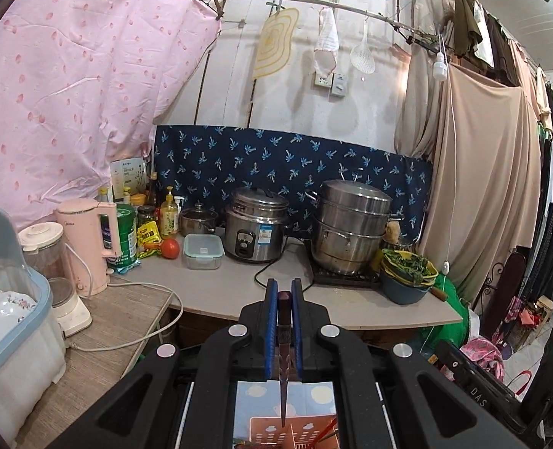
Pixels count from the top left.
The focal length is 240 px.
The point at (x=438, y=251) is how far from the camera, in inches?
39 in.

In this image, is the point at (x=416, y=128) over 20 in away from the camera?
Yes.

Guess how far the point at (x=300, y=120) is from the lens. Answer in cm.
110 cm.

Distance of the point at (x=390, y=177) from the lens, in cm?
108 cm.

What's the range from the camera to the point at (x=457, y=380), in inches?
5 in.

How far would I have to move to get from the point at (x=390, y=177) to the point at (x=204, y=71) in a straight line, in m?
1.12 m.

